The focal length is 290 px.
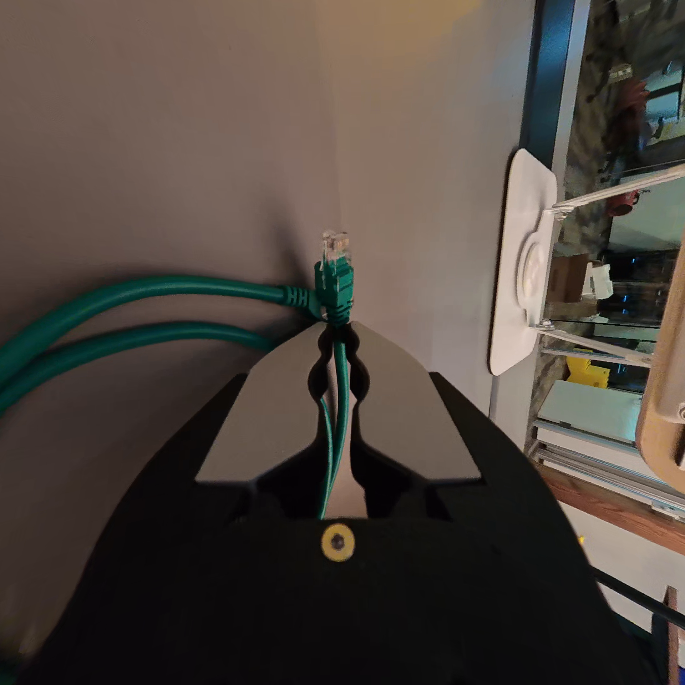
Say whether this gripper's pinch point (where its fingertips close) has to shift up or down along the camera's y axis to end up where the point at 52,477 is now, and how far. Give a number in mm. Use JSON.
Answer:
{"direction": "down", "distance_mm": 47}

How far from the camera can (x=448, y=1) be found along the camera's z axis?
17.1 cm

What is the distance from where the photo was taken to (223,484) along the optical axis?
0.209ft

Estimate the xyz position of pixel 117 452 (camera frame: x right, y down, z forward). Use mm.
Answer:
(-75, 36, 95)

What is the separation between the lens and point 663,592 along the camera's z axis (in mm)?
3469

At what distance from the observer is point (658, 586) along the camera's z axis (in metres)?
3.494

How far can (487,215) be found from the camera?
252 mm

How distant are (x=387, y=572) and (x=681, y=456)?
0.984 ft

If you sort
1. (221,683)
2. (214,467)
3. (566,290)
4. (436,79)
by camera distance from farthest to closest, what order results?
1. (566,290)
2. (436,79)
3. (214,467)
4. (221,683)

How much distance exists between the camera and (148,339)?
3.65 inches

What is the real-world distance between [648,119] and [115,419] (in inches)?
265.88

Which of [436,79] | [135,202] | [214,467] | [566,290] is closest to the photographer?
[214,467]

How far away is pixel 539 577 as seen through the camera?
0.049 metres

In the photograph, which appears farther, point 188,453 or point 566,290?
point 566,290

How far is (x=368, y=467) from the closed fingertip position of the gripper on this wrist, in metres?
0.084

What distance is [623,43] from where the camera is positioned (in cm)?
304.7

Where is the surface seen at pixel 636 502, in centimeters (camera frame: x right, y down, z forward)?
(216.3, 117.4, 211.3)

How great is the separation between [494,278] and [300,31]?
0.246m

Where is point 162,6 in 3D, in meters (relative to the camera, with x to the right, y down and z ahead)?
(-0.053, -0.099, 0.085)

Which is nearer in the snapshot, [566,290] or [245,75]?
[245,75]

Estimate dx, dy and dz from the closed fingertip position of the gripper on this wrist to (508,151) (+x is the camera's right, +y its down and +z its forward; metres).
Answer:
(0.151, -0.165, 0.114)

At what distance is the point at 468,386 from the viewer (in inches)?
11.22

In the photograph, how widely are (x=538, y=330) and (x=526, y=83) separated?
25.2cm

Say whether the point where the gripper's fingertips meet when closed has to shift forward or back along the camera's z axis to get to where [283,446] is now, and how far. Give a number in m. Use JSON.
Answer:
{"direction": "back", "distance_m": 0.074}

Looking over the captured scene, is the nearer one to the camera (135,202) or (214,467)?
(214,467)

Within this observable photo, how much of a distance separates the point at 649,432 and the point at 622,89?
627.5 cm

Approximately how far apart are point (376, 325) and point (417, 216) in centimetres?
7.7
